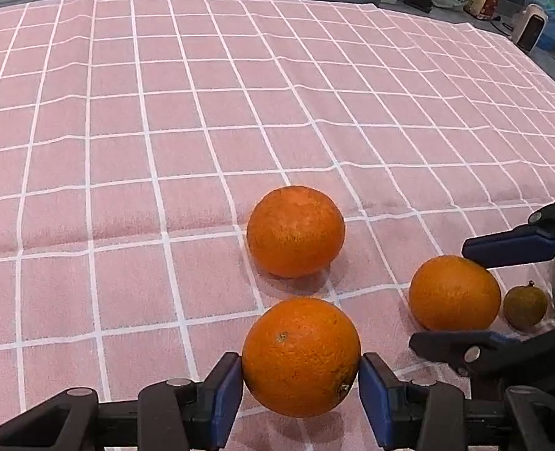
<question>Find a small brown fruit and give the pixel.</question>
<answer>(526, 306)</answer>
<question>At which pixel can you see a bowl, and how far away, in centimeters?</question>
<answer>This photo doesn't show any bowl.</answer>
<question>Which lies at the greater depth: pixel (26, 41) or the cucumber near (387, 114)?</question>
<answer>The camera can't see the cucumber from here.</answer>
<question>Do you see an orange anywhere? Answer yes or no.</question>
<answer>Yes</answer>
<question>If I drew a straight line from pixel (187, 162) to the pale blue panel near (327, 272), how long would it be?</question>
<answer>There isn't a pale blue panel in this view.</answer>
<question>Guess how far the pink checked tablecloth near (72, 166) is from the lens.</question>
<answer>24.9 cm</answer>
